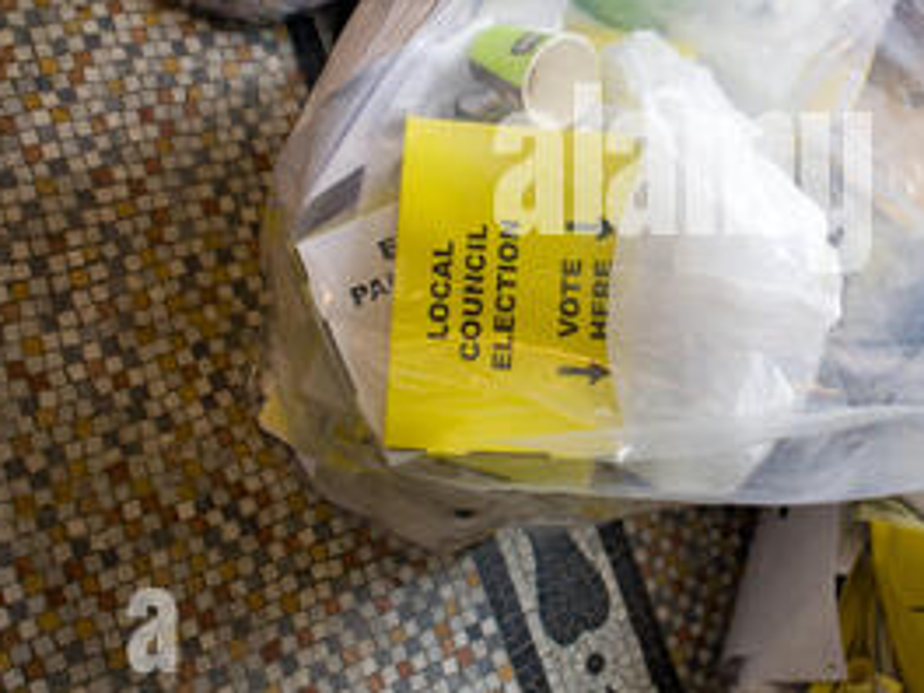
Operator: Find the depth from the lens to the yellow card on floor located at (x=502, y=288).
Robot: 37.1 in
